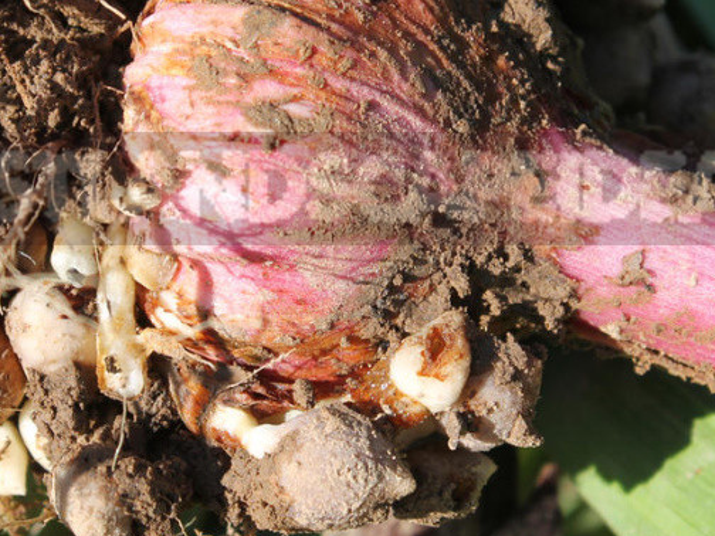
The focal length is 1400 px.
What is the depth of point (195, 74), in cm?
12.5
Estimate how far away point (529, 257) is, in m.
0.133
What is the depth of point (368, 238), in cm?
12.5
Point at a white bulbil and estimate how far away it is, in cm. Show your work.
Location: (118, 322)
Endpoints: (114, 226), (122, 399)
Apparent span = √((122 - 114)² + (399 - 226)²) = 173 px
Physical span ≈ 1.6 cm
Depth = focal length × physical span / apparent span = 1400 × 1.6 / 173 = 12.9 cm
